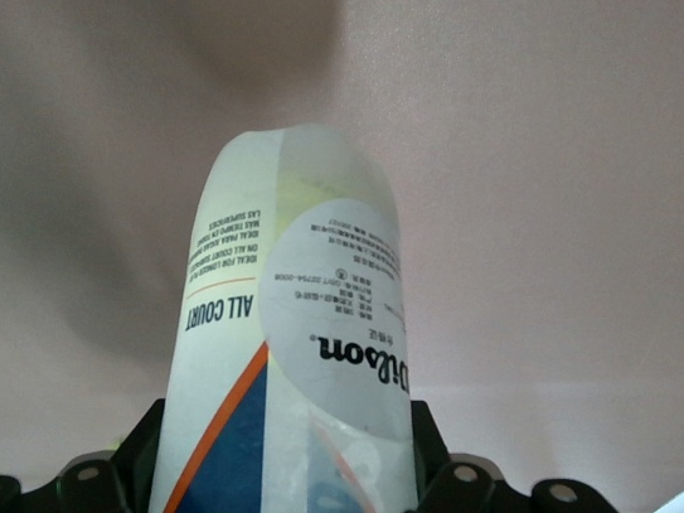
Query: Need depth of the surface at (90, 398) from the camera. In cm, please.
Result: 45.7 cm
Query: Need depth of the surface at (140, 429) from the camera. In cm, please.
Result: 13.3 cm
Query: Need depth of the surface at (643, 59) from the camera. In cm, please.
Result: 23.4 cm
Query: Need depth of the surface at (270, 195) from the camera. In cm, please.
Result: 13.9 cm
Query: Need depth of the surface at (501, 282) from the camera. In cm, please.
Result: 35.1 cm
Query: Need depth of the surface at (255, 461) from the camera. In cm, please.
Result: 10.1 cm
